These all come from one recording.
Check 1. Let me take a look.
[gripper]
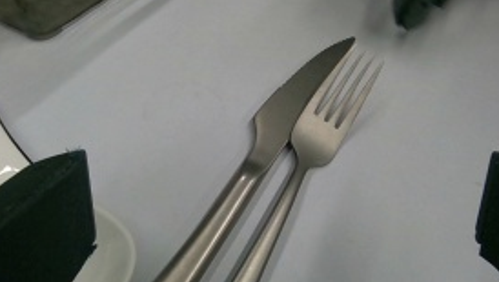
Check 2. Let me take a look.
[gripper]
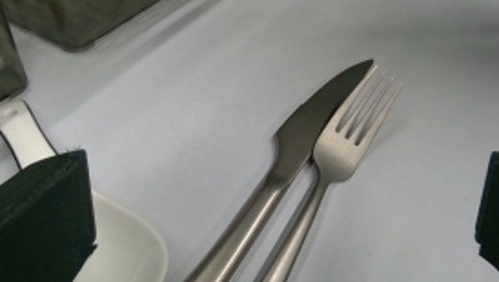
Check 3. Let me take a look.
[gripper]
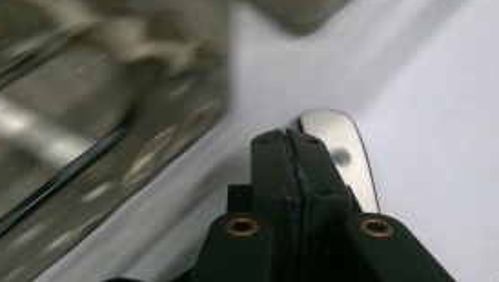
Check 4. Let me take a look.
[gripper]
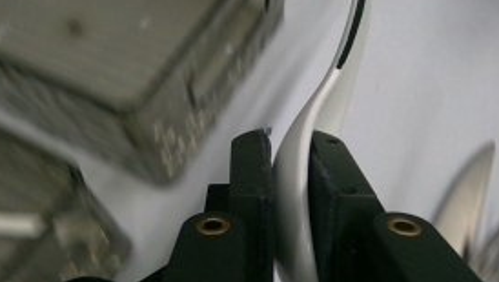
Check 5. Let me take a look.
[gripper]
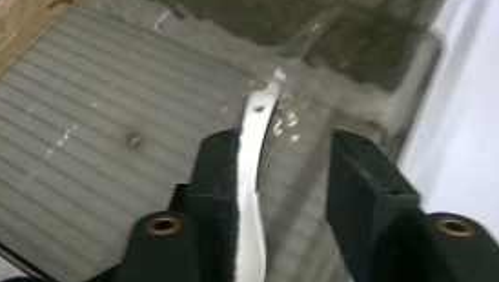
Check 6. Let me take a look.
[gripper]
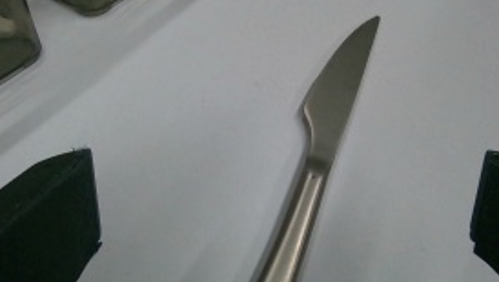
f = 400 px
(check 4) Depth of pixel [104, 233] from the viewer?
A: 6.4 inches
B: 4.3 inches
A

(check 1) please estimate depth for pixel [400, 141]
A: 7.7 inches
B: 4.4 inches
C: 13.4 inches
A

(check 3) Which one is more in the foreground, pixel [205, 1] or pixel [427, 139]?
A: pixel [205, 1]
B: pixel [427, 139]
A

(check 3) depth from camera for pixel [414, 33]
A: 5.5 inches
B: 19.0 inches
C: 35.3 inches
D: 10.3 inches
A

